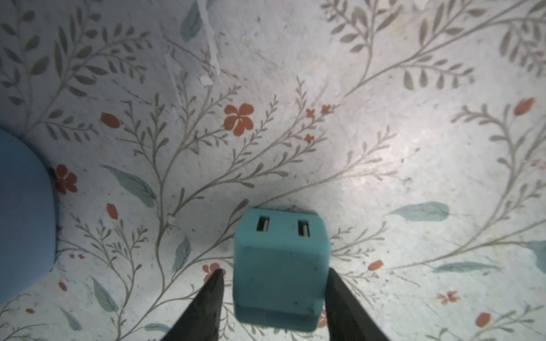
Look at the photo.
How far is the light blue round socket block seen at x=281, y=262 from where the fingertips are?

24 millimetres.

